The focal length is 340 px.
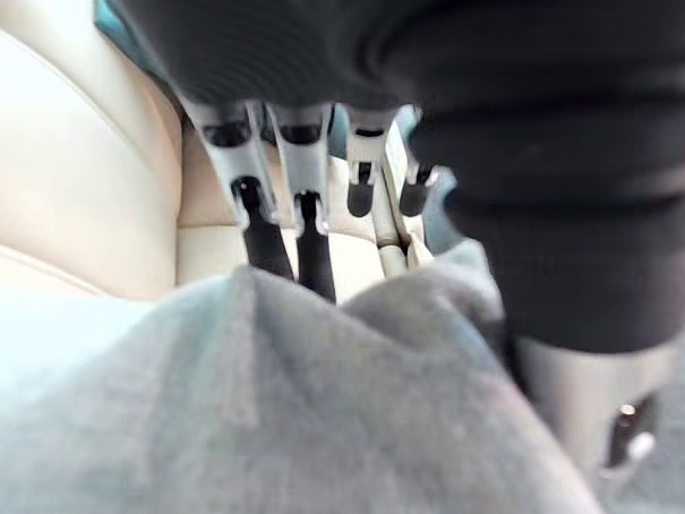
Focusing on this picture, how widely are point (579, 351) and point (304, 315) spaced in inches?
2.19

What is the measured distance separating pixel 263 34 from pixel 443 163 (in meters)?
0.040

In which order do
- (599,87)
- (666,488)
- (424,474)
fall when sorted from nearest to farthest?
(599,87) < (424,474) < (666,488)

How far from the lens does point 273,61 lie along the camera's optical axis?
0.227 ft

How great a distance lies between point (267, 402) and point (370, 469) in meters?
0.024

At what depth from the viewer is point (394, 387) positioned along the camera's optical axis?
2.79 inches

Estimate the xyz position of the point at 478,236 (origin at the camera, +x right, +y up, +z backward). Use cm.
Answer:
(2.6, 0.4, -6.4)

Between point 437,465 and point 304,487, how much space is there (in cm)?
2.5

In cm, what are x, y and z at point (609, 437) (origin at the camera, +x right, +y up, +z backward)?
(6.5, -4.4, -7.9)

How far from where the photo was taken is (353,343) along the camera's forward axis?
7.3 cm

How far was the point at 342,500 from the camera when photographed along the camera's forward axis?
6.1 centimetres

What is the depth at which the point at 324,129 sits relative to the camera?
12.4 cm

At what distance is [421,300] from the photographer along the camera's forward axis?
8.4 cm

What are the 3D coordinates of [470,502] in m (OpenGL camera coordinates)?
(0.023, -0.044, -0.059)

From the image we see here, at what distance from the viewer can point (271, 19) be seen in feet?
0.194

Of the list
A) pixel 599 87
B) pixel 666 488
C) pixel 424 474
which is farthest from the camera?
pixel 666 488

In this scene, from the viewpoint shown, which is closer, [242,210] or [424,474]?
[424,474]

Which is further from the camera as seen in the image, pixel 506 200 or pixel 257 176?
pixel 257 176

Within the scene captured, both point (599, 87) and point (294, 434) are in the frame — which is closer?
point (599, 87)

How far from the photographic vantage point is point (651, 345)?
0.064 meters

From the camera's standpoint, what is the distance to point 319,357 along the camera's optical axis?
7.1cm
